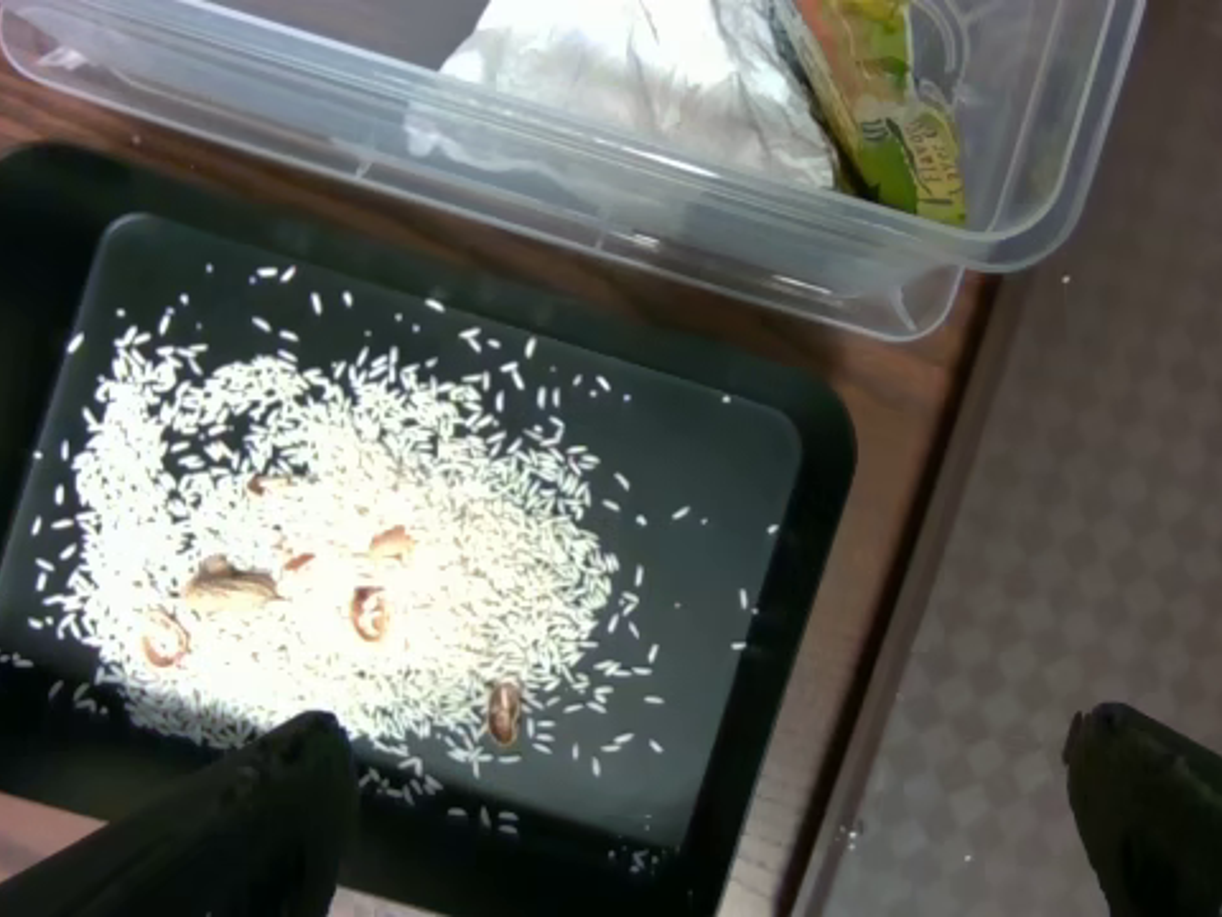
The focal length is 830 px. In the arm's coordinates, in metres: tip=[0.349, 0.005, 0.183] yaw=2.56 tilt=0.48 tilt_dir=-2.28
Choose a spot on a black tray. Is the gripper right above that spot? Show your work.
Black tray: pixel (92, 233)
Spot straight below the gripper: (668, 569)
Gap right in the image ≈ -0.193 m
Gap up in the image ≈ 0.112 m
Image right, in the arm's axes = (cos(yaw), sin(yaw)) = (cos(2.56), sin(2.56)) = (-0.836, 0.549)
Image up, in the arm's axes = (-sin(yaw), cos(yaw)) = (-0.549, -0.836)
Move = gap right × image right + gap up × image up = -0.193 × (-0.836, 0.549) + 0.112 × (-0.549, -0.836) = (0.100, -0.200) m
New position = tip + move = (0.349, 0.005) + (0.100, -0.200) = (0.449, -0.195) m
Length of the move = √(0.100² + (-0.200)²) = 0.224 m
Lined up (within 0.02 m)? 0.224 ≥ 0.02, so no
